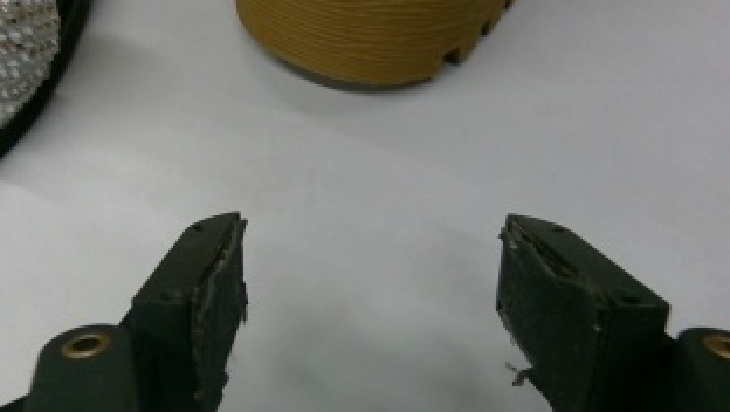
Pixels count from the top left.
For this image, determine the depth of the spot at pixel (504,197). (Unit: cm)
14.4 centimeters
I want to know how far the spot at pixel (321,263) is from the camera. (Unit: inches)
5.1 inches
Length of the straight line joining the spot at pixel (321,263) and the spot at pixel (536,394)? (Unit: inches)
2.3 inches
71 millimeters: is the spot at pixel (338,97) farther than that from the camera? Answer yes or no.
yes
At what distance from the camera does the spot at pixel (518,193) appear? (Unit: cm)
14.5 centimeters
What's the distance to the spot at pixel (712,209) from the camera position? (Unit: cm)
14.6 centimeters
